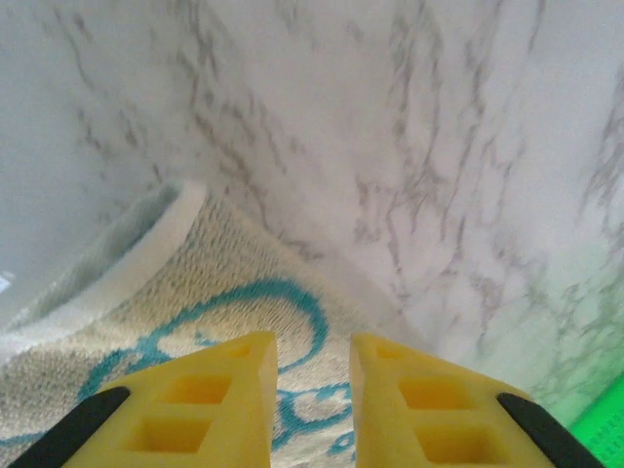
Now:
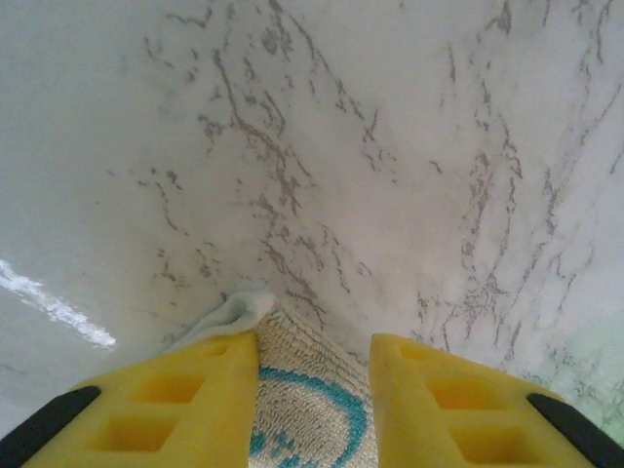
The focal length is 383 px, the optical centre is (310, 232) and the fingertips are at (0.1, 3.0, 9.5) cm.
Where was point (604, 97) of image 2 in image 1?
out of view
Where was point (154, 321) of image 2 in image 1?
[85, 196]
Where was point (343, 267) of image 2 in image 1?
[275, 141]
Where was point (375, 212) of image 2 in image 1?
[299, 78]
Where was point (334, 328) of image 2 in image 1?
[275, 213]
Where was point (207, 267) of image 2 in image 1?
[133, 135]
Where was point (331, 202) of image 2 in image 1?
[252, 65]
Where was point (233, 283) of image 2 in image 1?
[163, 156]
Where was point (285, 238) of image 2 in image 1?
[210, 104]
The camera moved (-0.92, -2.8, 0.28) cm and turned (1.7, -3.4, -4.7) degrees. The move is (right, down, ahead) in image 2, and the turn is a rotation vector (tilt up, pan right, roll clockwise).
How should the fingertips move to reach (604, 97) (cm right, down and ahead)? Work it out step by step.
In image 1: out of view, so can't triangulate
Depth by eye ≈ 9.1 cm
Right of the camera = (x − centre x) × depth ÷ focal length = (604 − 310) × 9.1 ÷ 383 = 7.0 cm
Down from the camera = (y − centre y) × depth ÷ focal length = (97 − 232) × 9.1 ÷ 383 = -3.2 cm
From the fingertips = (right, down, depth) − fingertips = (7.0, -3.2, 9.1) − (0.1, 3.0, 9.5) = (6.9, -6.2, -0.4) cm
Between the fingers? no
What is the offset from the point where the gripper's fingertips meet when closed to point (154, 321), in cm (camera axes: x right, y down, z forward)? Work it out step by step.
In image 1: (85, 196)
Lens distortion: small
Corrected for the turn = (85, 196) rotated by (-1.7, 3.4, 4.7) degrees = (118, 192)
Parallax in y = 192 − 321 = -129 px
Pixels from centre = 192 − 232 = -40 px
Depth = (focal length × move down − pixels from centre × move ahead) ÷ parallax = (383 × (-2.8) − (-40) × 0.28) ÷ (-129) = (-1072.4 − (-11.2)) ÷ (-129) = -1061.2 ÷ (-129) = 8.2 cm
Right of the camera = (x − centre x) × depth ÷ focal length = (154 − 310) × 8.2 ÷ 383 = -3.3 cm
Down from the camera = (y − centre y) × depth ÷ focal length = (321 − 232) × 8.2 ÷ 383 = 1.9 cm
From the fingertips = (right, down, depth) − fingertips = (-3.3, 1.9, 8.2) − (0.1, 3.0, 9.5) = (-3.4, -1.1, -1.3) cm
Between the fingers? maybe
